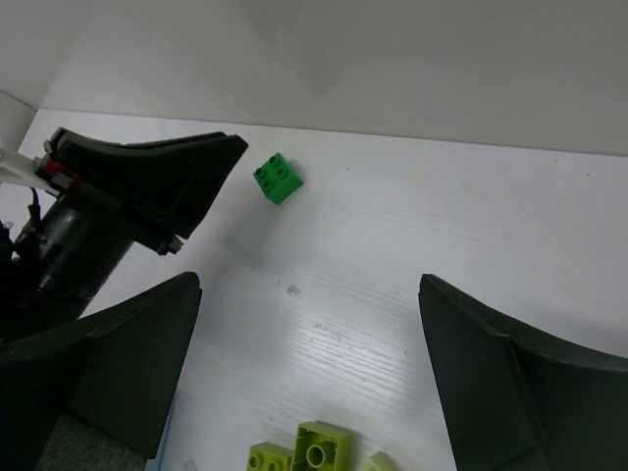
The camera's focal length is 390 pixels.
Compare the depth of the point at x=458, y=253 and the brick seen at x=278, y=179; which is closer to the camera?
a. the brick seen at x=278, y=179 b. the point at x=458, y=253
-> b. the point at x=458, y=253
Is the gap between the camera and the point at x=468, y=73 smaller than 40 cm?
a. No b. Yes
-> b. Yes
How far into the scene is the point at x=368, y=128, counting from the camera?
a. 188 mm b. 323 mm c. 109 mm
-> b. 323 mm
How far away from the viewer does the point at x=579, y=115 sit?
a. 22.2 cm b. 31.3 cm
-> a. 22.2 cm
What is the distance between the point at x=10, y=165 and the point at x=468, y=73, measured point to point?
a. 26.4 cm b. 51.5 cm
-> a. 26.4 cm
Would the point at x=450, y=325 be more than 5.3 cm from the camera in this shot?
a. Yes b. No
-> a. Yes
